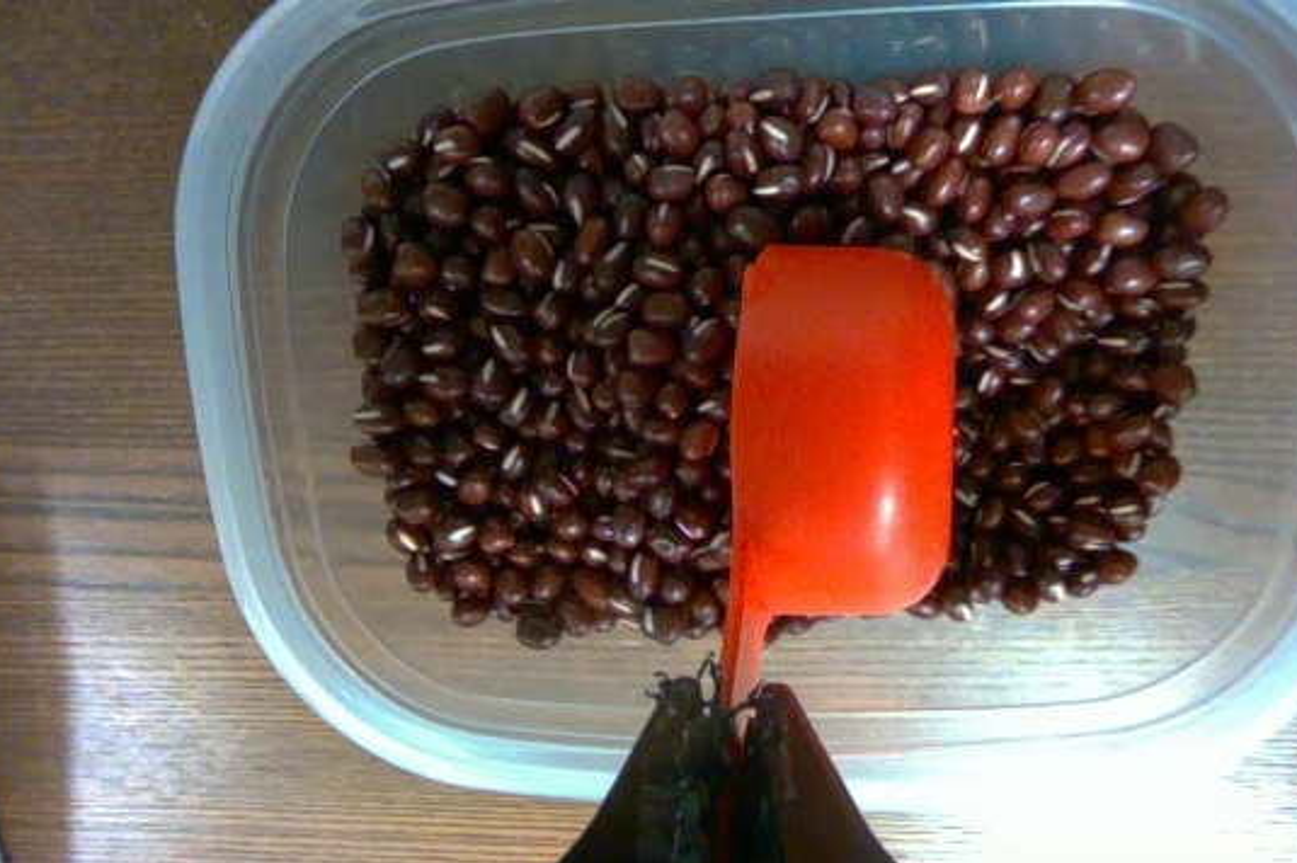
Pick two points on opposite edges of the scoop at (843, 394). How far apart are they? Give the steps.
Actual size ≈ 5.1 cm
Edges: (837, 615), (847, 249)
Size in pixels = √((847 - 837)² + (615 - 249)²) = 366 px
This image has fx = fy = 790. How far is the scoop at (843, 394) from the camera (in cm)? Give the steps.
Distance from the camera = focal length · actual size / size in pixels = 790 · 5.1 / 366 = 11.0 cm
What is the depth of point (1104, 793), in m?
0.187
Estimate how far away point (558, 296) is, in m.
0.127
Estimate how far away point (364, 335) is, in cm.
12.7
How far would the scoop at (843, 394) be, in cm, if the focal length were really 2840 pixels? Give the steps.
Distance from the camera = focal length · actual size / size in pixels = 2840 · 5.1 / 366 = 39.6 cm
